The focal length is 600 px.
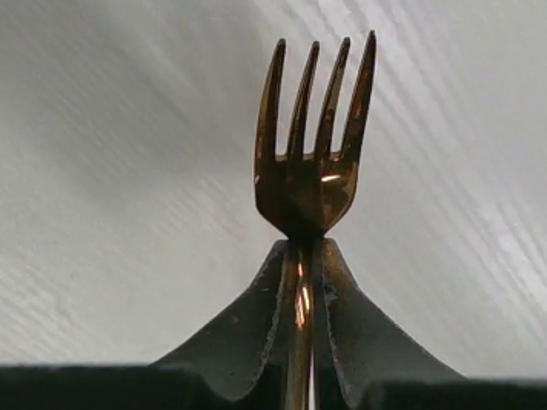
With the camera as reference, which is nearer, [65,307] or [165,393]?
[165,393]

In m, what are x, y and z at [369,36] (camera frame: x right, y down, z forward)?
(0.027, -0.047, 0.164)

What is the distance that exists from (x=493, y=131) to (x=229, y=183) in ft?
0.284

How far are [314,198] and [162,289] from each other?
7.0cm

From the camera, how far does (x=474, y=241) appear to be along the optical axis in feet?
0.682

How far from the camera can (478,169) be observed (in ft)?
0.639

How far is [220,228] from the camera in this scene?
0.185 m

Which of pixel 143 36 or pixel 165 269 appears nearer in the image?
pixel 143 36

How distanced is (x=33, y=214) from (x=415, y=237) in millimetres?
118

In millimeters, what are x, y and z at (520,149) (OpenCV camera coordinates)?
(82, -18, 194)

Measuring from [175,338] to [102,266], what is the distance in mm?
36

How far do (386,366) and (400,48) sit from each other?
0.116m

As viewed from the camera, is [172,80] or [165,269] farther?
[165,269]

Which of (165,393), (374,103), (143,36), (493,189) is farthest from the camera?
(493,189)

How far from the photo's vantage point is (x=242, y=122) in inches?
6.72

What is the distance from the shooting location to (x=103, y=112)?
162mm

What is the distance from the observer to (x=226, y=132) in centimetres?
17.1

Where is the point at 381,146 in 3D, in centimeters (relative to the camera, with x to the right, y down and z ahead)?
(3.4, -1.8, 18.4)

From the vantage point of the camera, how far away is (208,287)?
0.193 m

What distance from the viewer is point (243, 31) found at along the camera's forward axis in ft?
0.523

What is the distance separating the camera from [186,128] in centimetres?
16.8

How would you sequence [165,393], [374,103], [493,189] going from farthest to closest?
[493,189] > [374,103] > [165,393]

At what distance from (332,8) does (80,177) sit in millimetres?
83
